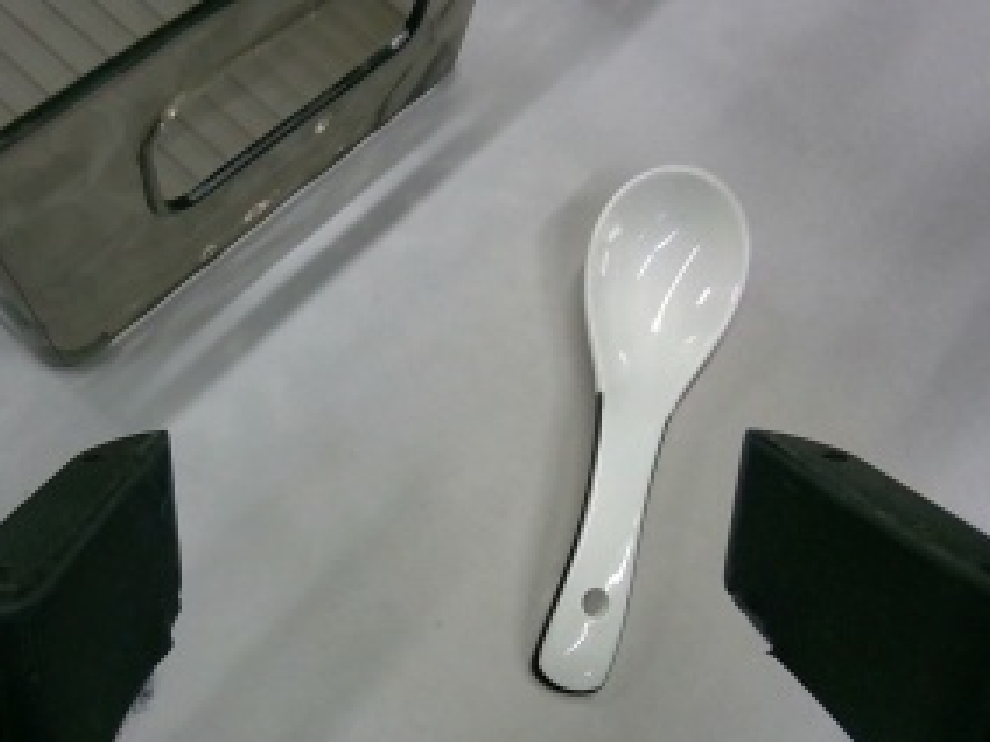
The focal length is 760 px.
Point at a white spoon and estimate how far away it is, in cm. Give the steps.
Position in the image: (641, 369)
Edges: (582, 690), (687, 165)
Size in pixels = sqrt((687 - 582)**2 + (690 - 165)**2) = 535 px
Physical size ~ 13.4 cm
Depth = focal length * physical size / size in pixels = 760 * 13.4 / 535 = 19.0 cm
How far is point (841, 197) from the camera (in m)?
0.24
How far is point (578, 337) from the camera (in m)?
0.20
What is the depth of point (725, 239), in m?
0.20
